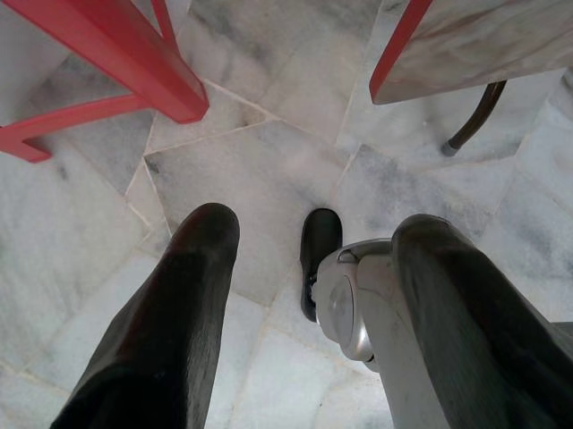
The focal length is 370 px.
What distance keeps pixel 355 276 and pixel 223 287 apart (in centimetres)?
19.1

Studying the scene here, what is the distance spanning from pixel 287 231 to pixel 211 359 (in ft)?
1.885

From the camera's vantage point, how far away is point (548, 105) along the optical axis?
0.649m

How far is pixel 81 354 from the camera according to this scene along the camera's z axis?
0.661 metres

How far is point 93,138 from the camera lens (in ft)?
2.115

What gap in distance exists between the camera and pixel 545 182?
0.656 metres

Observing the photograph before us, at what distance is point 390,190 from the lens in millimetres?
651

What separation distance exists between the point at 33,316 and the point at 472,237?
0.811 m

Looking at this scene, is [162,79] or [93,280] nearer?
[162,79]

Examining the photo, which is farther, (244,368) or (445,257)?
(244,368)

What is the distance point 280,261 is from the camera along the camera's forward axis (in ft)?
2.144

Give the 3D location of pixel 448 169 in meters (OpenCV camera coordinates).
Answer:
(0.286, -0.079, 0.651)

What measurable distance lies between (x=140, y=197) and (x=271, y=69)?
32.7 centimetres

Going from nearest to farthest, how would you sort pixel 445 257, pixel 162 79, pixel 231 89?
pixel 445 257 < pixel 162 79 < pixel 231 89

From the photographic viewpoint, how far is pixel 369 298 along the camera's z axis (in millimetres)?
227

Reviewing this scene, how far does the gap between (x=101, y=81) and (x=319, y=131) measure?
39.6 cm

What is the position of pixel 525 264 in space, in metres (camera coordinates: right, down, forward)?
(0.434, 0.095, 0.664)

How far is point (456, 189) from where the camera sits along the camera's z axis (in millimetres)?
653

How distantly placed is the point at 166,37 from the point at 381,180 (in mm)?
413

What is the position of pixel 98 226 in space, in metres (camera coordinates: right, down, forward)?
(-0.342, 0.024, 0.652)

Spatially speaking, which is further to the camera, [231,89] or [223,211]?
[231,89]

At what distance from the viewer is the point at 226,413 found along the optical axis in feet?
2.174

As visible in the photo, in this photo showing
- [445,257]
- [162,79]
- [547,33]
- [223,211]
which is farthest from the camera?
[162,79]
